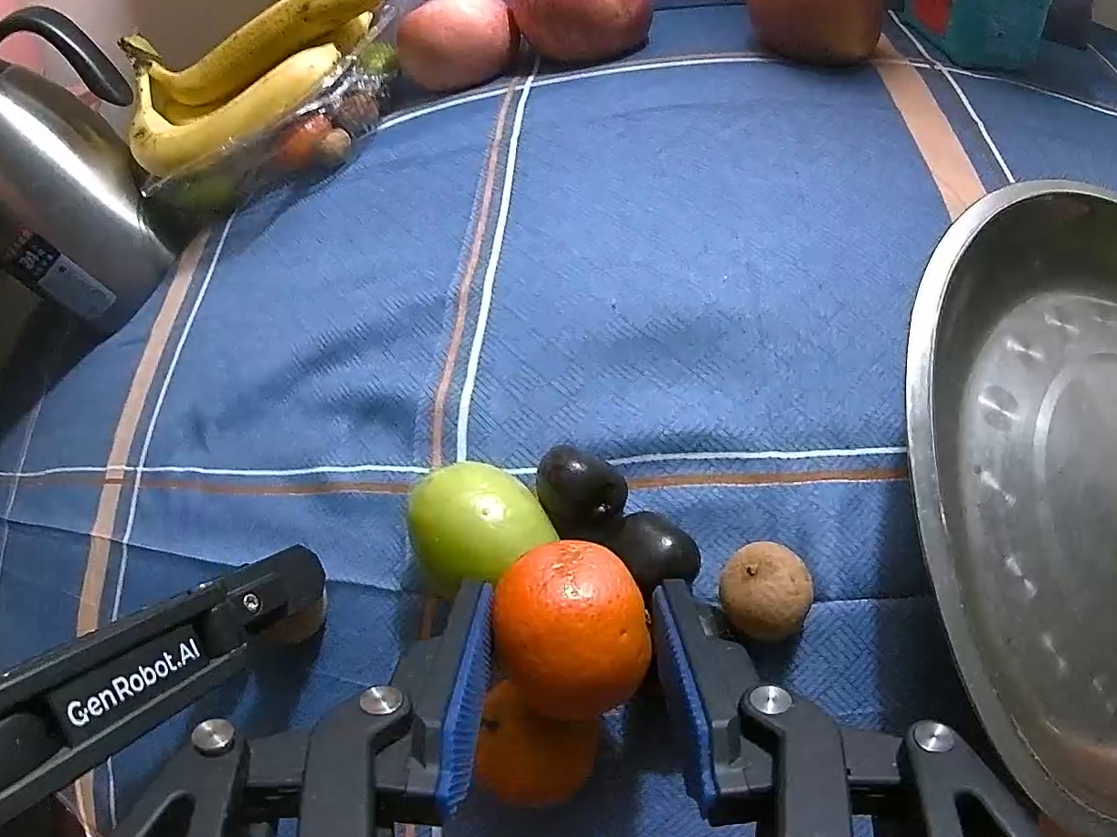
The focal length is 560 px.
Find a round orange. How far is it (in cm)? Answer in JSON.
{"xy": [572, 638], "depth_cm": 10.4}
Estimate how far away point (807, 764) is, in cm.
6.2
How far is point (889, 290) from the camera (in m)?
0.171
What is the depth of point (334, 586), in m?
0.184
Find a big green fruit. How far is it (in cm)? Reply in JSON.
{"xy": [470, 518], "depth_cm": 14.5}
